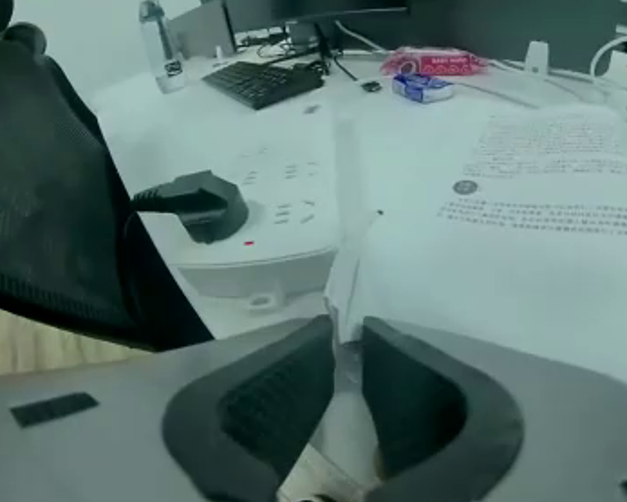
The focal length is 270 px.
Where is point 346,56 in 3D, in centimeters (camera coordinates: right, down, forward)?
(6.8, -44.7, 52.6)

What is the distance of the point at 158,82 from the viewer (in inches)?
24.67

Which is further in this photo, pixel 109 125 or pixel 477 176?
pixel 109 125

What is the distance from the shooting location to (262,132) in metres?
0.314

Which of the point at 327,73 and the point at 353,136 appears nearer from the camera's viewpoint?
the point at 353,136

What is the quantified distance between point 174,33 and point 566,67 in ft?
5.852

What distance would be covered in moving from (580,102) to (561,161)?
220mm

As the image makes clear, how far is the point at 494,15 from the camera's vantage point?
293 millimetres

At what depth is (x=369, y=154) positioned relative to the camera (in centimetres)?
23.1

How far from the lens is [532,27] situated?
0.266 m

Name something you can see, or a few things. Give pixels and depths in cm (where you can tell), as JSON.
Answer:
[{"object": "black plug", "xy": [190, 201], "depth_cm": 16.8}, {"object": "white page", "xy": [340, 271]}]

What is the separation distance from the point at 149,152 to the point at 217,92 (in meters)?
0.246

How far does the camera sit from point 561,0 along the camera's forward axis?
0.202 metres

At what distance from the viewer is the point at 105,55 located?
1570mm

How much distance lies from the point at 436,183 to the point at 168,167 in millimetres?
307

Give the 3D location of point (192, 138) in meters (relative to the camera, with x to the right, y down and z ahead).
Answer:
(-0.179, -0.155, 0.360)

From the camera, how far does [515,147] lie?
0.180 meters

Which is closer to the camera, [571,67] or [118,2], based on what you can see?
[571,67]
